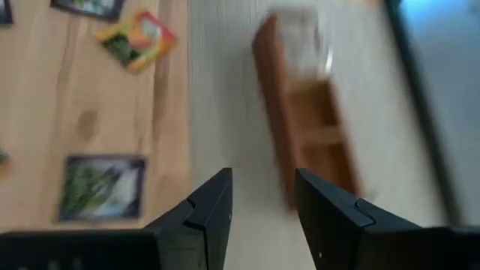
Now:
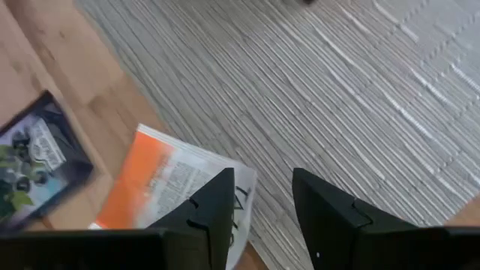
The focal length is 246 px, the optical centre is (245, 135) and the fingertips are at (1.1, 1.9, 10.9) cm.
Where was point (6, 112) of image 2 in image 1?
[112, 148]
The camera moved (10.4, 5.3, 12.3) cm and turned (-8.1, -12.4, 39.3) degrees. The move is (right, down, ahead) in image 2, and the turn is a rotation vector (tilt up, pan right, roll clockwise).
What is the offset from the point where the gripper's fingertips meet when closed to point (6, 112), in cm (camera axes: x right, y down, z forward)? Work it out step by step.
Same point in image 1: (112, 148)
Lens distortion: small
With the camera's turn undone = (112, 148) rotated by (8.1, 12.4, -39.3) degrees = (196, 173)
Shift in x = 196 - 6 = 190 px
Pixels from centre = 196 - 245 = -49 px
Depth = (focal length * move right - pixels from centre * move ahead) / shift = (246 * 10.4 - (-49) * 12.3) / 190 = (2558.4 - (-602.7)) / 190 = 3161.1 / 190 = 16.6 cm
Right of the camera: about -16.3 cm
Down from the camera: about -1.6 cm
Offset = (right, down, depth) - fingertips = (-16.3, -1.6, 16.6) - (1.1, 1.9, 10.9) = (-17.4, -3.5, 5.7) cm
Between the fingers? no
